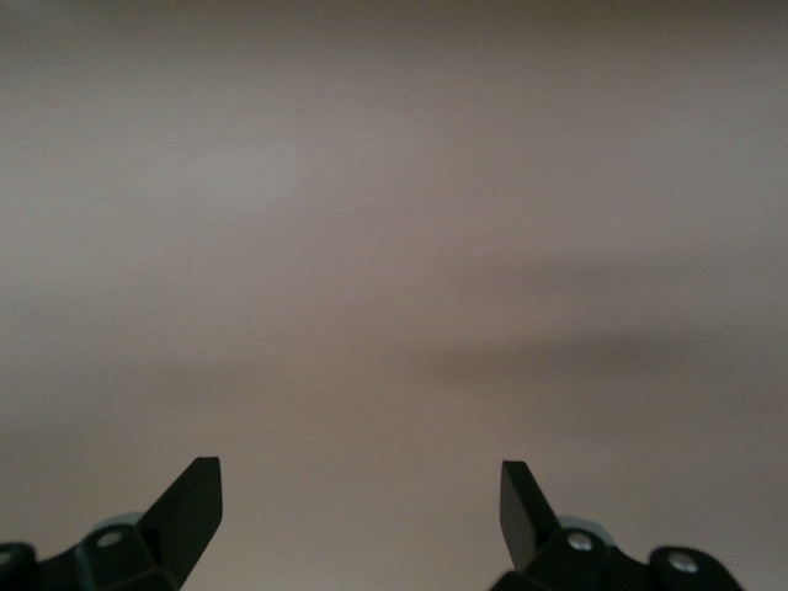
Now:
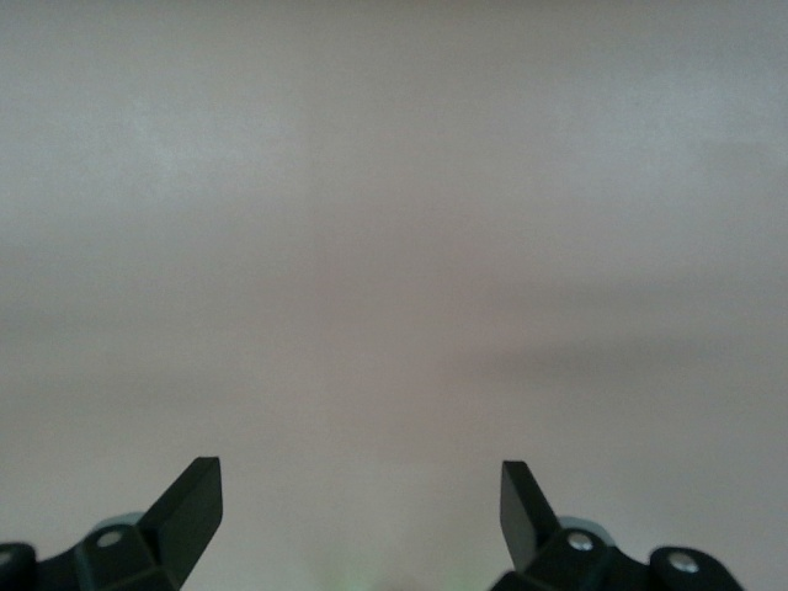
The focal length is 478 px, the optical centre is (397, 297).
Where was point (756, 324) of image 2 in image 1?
out of view
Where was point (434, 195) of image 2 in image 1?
[712, 292]
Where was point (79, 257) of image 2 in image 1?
[256, 364]
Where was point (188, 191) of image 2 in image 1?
[396, 287]
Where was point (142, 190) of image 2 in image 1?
[338, 285]
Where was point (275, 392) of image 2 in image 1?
[485, 528]
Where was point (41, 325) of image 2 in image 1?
[207, 441]
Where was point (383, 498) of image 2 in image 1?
out of view
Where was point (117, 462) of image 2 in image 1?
out of view
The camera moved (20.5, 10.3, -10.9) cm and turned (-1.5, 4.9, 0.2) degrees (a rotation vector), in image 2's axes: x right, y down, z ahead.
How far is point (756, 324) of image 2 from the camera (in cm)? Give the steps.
Match in image 1: out of view, so can't triangulate
Depth ≈ 59.1 cm
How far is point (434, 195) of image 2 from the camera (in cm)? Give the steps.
Match in image 1: (712, 292)
Lens distortion: small
Without the rotation = (712, 292) rotated by (1.5, -4.9, -0.2) degrees = (656, 279)
Parallax in x = 656 - 434 = 222 px
Pixels from centre = 656 - 397 = 259 px
Depth = (focal length · move right - pixels from centre · move ahead) / parallax = (478 · 20.5 - 259 · (-10.9)) / 222 = (9799 - (-2823.1)) / 222 = 12622.1 / 222 = 56.9 cm
